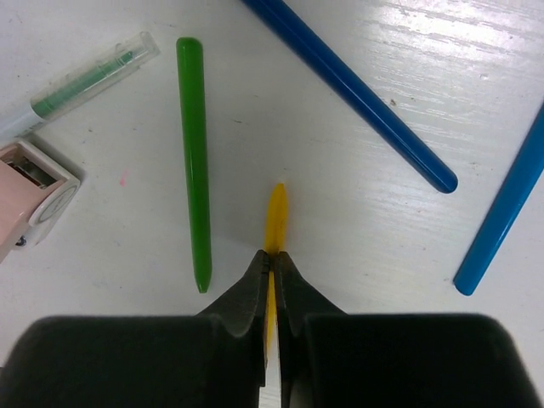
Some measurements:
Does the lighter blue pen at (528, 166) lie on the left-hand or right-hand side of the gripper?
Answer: right
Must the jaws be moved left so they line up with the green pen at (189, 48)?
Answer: yes
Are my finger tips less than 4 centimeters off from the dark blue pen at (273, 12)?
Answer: no
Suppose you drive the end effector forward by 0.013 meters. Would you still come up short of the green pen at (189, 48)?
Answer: yes
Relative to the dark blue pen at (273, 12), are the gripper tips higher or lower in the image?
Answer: lower
